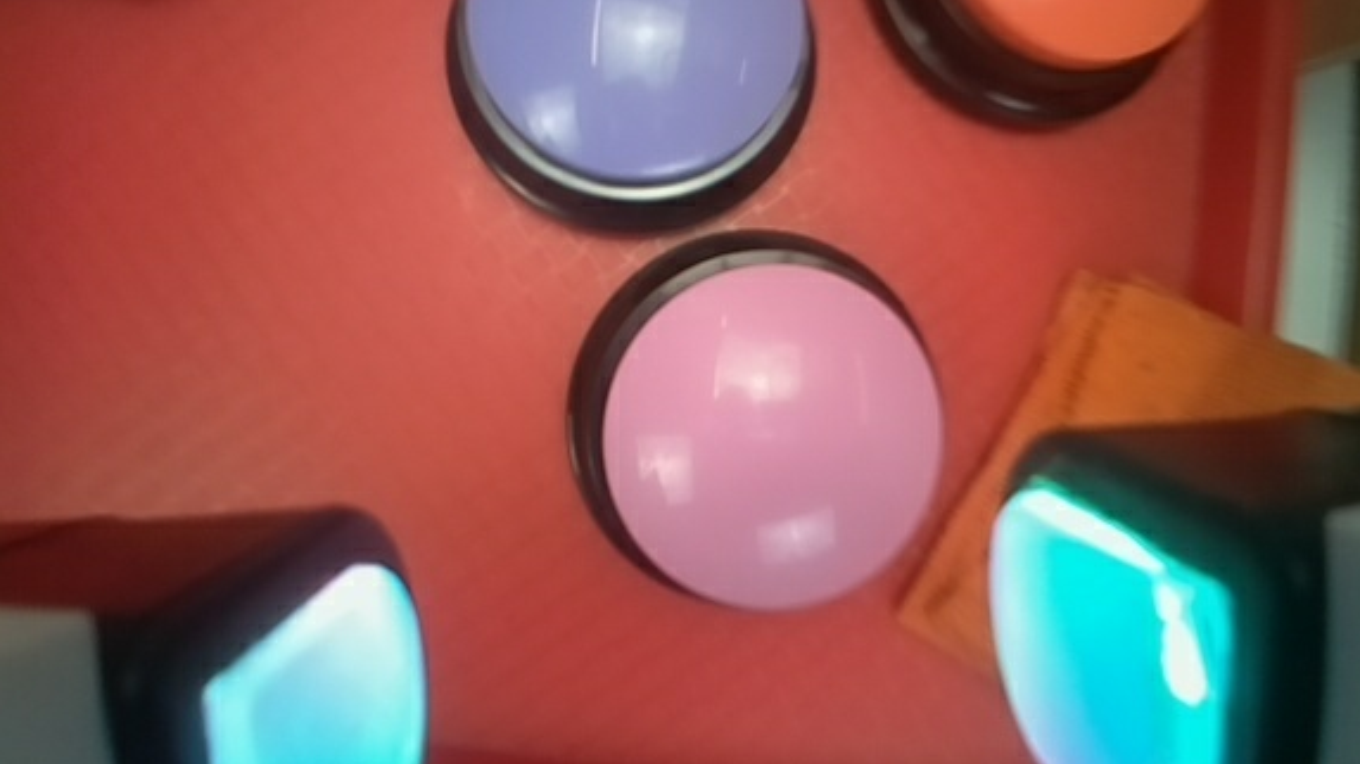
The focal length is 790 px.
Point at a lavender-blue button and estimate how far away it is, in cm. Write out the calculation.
Pixel: (627, 39)
Opposite edges: (449, 43), (810, 43)
Size in pixels = 810 - 449 = 361 px
True size ≈ 7.8 cm
Depth = focal length × true size / size in pixels = 790 × 7.8 / 361 = 17.1 cm
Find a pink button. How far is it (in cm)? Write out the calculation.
Pixel: (760, 454)
Opposite edges: (757, 233), (757, 608)
Size in pixels = 608 - 233 = 375 px
True size ≈ 7.9 cm
Depth = focal length × true size / size in pixels = 790 × 7.9 / 375 = 16.6 cm
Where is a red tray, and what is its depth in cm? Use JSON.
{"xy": [274, 293], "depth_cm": 18.2}
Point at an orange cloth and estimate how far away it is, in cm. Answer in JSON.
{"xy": [1128, 352], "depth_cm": 19.0}
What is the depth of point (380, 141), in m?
0.187
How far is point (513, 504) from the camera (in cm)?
18.6
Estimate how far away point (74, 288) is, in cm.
17.6
